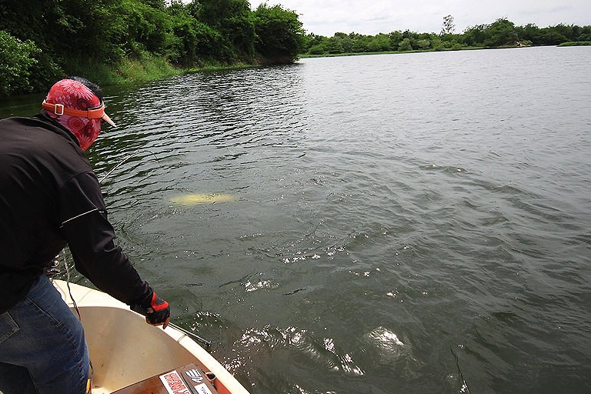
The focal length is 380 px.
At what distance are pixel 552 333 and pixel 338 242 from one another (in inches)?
112

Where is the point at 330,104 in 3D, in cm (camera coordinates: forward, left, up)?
(1999, -176, 480)

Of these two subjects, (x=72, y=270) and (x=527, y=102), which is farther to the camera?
(x=527, y=102)

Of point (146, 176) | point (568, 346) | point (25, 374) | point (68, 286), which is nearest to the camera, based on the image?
point (25, 374)

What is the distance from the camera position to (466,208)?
298 inches

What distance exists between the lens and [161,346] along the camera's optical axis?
3.15 metres

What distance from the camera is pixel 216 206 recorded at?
25.0 ft

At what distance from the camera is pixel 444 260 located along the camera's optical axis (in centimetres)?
586

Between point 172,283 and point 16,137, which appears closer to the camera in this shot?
point 16,137

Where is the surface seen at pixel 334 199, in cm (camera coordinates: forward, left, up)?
(792, -77, -5)

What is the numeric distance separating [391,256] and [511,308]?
1601 mm

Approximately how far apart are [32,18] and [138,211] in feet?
71.0

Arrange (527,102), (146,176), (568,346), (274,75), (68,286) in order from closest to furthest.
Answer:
1. (68,286)
2. (568,346)
3. (146,176)
4. (527,102)
5. (274,75)

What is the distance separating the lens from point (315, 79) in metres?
33.7

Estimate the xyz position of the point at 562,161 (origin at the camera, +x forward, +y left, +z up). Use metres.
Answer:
(10.19, -6.56, 0.88)

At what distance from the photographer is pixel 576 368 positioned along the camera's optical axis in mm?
4134

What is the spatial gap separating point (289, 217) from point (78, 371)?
5053 millimetres

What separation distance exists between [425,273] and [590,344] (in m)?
1.80

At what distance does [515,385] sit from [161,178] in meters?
7.69

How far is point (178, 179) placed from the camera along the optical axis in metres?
8.99

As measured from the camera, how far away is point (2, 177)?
167 centimetres

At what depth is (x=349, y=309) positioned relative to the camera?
482cm

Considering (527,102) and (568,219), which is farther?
(527,102)
